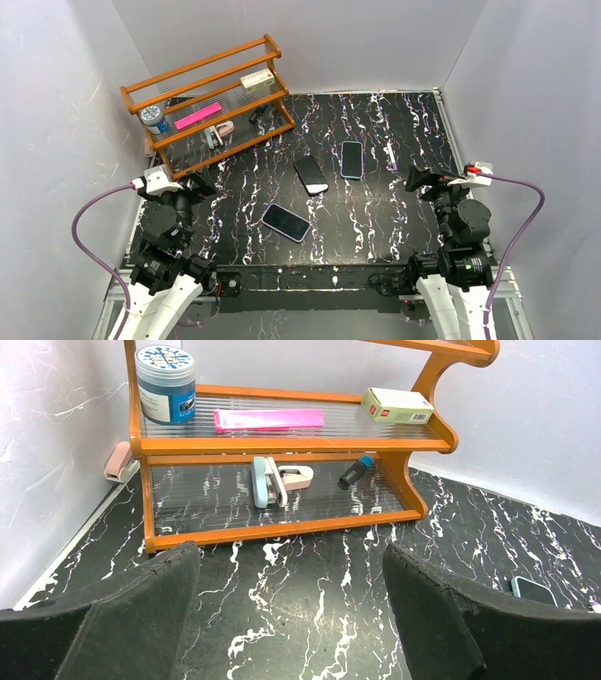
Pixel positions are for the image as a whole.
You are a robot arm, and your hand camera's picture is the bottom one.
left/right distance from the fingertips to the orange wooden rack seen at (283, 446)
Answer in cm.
left by 1.3

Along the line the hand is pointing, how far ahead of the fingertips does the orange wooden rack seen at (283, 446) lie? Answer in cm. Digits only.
23.7

